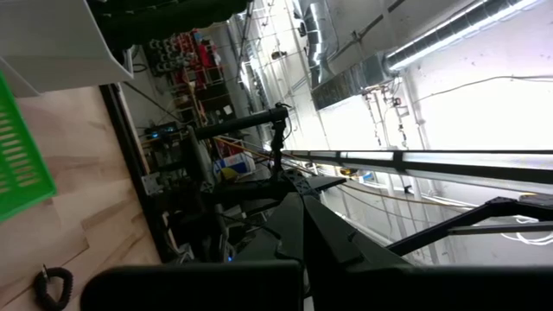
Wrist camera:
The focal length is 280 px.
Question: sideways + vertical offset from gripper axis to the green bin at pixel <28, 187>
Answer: 26.5 centimetres to the left, 6.8 centimetres down

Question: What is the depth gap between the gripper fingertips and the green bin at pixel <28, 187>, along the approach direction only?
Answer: approximately 15.6 centimetres

